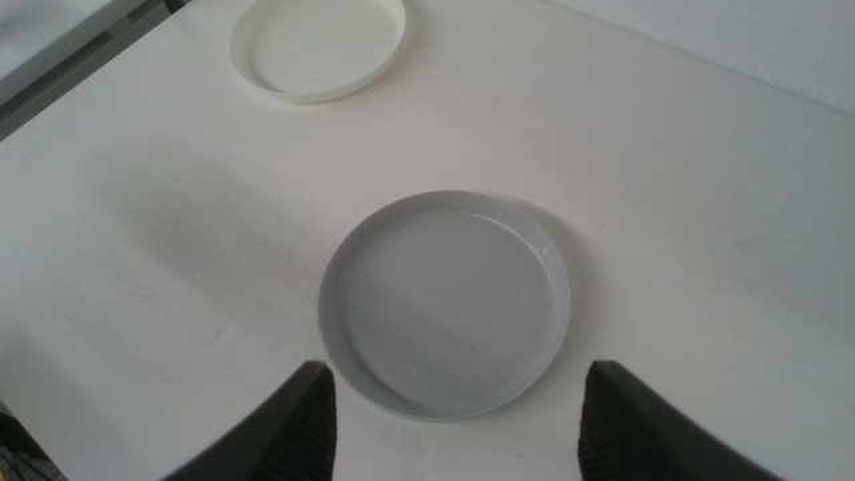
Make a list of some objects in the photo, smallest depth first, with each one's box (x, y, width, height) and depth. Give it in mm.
1. white round plate: [318, 191, 252, 230]; 447 mm
2. white round plate: [230, 0, 176, 103]; 628 mm

